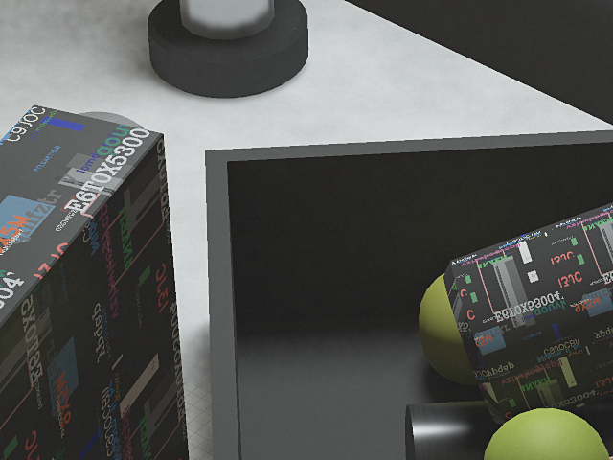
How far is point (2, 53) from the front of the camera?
1458 millimetres

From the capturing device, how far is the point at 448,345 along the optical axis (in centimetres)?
111.6

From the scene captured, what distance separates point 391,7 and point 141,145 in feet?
2.64

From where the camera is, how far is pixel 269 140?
1.36 meters

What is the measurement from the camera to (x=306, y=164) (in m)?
1.14

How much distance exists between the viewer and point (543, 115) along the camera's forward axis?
1377 mm

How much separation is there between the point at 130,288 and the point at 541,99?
24.15 inches

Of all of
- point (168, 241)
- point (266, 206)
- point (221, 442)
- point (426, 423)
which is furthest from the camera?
point (266, 206)

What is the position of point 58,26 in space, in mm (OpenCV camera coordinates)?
(-181, -148, 1486)

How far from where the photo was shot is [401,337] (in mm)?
1189

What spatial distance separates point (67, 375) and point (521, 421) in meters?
0.24

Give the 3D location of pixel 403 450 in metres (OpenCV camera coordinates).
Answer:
(0.053, 0.120, 1.112)

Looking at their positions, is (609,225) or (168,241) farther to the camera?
(609,225)

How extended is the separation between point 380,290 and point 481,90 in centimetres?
26.0

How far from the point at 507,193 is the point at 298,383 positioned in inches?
6.32

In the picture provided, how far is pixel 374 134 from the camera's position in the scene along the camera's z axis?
1.36 m

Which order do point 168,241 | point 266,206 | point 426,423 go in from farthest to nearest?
point 266,206 → point 426,423 → point 168,241

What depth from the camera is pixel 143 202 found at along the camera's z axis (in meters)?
0.83

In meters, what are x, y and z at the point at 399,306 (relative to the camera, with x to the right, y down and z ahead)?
(0.055, 0.045, 1.201)

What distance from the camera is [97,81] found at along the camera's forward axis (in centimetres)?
142.4

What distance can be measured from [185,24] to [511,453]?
56.6 centimetres

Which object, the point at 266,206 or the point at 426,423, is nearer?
the point at 426,423
